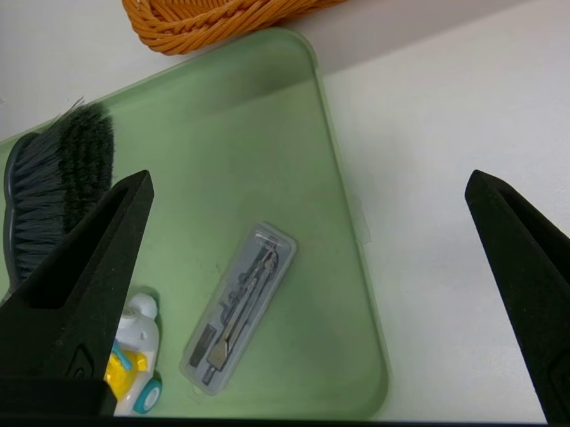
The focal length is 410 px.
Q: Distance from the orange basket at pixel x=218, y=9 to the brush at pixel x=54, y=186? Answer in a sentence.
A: The 3D distance between the brush and the orange basket comes to 17.5cm.
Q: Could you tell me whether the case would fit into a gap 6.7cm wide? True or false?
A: True.
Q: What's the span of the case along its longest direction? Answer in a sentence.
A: The estimate for the length of the case is 12.6cm.
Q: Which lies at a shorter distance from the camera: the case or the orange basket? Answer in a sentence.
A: Of the orange basket and the case, the one nearer the lens is the orange basket.
